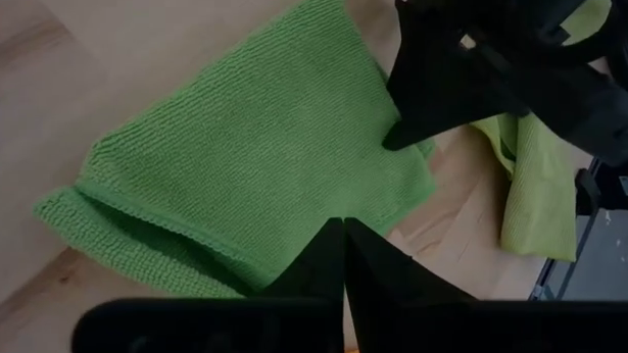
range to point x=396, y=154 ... 23 cm.
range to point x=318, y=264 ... 7 cm.
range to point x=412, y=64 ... 19 cm.
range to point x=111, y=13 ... 16 cm.
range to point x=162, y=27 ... 17 cm.
